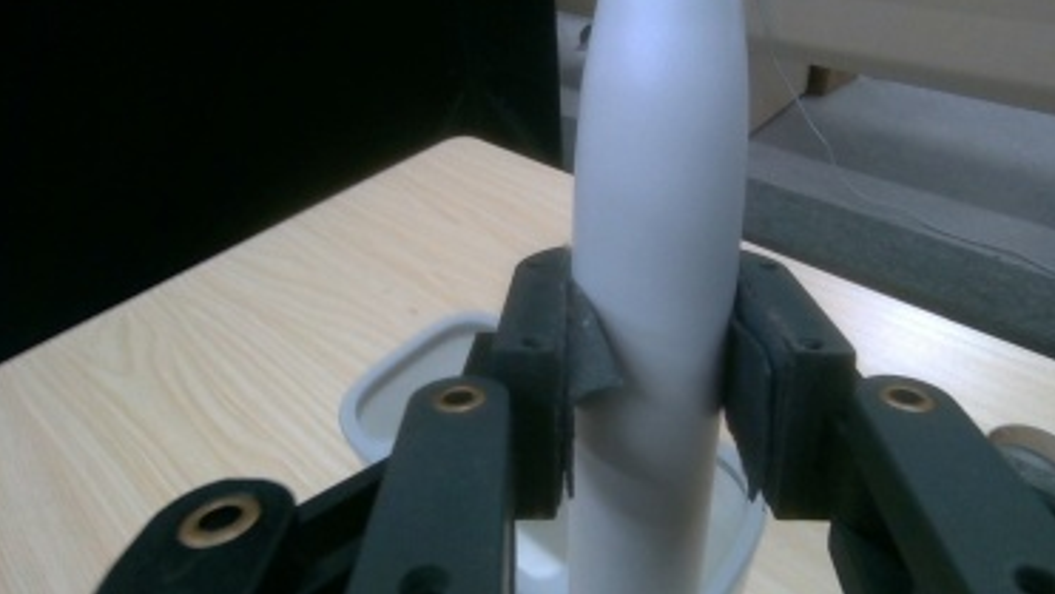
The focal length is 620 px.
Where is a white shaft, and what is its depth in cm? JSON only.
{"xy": [661, 140], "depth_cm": 7.8}
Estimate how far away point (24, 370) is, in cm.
41.0
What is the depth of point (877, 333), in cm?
39.2
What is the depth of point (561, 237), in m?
0.493
